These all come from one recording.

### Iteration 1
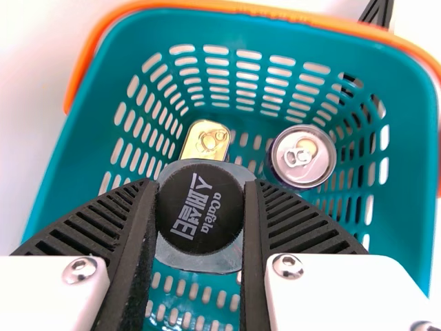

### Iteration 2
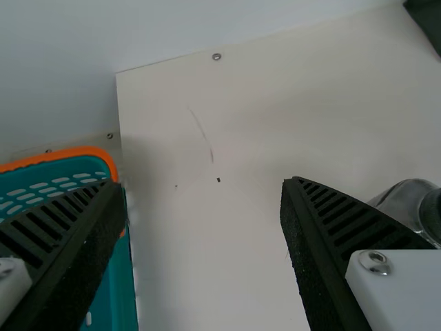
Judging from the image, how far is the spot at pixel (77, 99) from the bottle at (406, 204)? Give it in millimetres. Roughly 504 mm.
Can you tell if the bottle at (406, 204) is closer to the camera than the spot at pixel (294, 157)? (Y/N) Y
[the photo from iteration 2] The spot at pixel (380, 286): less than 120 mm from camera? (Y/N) Y
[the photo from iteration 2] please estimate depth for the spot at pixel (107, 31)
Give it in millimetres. Depth: 377 mm.
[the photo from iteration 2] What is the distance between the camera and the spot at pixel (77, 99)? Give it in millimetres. The depth is 478 mm.
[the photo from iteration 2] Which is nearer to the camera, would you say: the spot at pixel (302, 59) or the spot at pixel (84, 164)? Closer: the spot at pixel (84, 164)
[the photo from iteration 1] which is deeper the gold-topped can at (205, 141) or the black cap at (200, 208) The gold-topped can is the farther one.
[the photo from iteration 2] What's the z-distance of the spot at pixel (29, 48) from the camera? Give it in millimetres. Somewhere near 374 mm.
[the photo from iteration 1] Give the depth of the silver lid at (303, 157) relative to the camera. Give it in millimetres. The silver lid at (303, 157) sits about 229 mm away.
